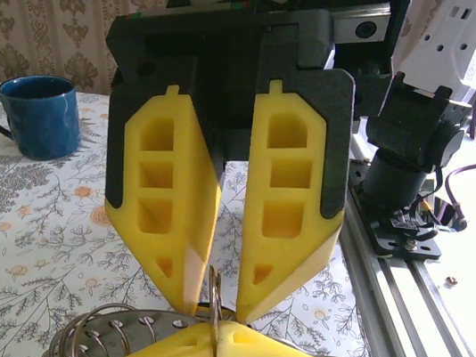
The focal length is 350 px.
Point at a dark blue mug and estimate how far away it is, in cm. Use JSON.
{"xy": [39, 102], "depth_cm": 40.2}
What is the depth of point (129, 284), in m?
0.309
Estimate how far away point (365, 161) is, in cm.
51.1
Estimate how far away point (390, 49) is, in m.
0.116
